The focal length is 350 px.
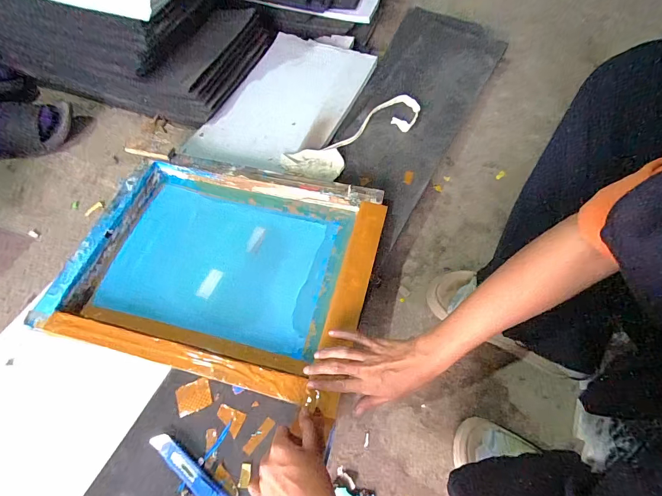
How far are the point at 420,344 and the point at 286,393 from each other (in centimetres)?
18.2

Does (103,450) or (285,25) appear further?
(285,25)

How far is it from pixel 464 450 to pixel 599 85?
483 mm

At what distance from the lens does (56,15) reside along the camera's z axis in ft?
2.197

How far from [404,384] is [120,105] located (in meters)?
0.871

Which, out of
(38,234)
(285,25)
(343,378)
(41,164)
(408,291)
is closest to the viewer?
(343,378)

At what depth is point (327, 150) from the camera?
67.7cm

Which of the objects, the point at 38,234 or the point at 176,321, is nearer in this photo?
the point at 176,321

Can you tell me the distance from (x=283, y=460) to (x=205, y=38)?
0.992m

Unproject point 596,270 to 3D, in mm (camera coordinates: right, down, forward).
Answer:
(239, 20, 310)

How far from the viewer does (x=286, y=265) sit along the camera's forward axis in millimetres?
585

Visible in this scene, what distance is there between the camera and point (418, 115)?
29.39 inches

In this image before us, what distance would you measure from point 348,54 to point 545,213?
1.933 ft

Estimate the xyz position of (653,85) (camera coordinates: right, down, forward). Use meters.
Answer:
(0.357, -0.180, 0.382)

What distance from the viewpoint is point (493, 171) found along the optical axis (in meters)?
0.756

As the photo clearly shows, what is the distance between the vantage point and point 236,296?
55.5cm

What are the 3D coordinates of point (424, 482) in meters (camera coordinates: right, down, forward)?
(0.131, 0.331, 0.486)

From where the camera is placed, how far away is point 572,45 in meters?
1.232

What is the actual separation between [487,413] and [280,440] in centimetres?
33.5

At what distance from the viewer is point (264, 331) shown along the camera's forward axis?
20.64 inches

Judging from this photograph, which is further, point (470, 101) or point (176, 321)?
point (470, 101)

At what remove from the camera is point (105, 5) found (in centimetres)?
64.9

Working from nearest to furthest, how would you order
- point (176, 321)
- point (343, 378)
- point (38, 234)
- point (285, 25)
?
1. point (343, 378)
2. point (176, 321)
3. point (38, 234)
4. point (285, 25)
